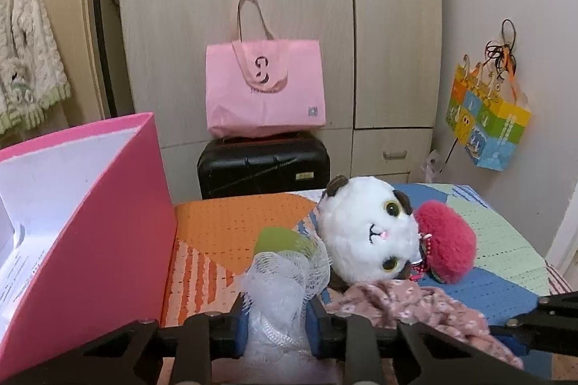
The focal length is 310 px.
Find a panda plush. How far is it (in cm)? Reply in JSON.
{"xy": [369, 232], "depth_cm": 17.1}
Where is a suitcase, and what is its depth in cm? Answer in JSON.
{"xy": [263, 166], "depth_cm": 76.7}
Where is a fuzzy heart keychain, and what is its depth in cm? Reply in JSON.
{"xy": [446, 240], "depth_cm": 19.7}
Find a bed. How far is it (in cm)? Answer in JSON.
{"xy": [495, 240], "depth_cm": 24.5}
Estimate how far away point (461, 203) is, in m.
0.302
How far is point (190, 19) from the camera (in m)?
0.697
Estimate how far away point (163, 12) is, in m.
0.668
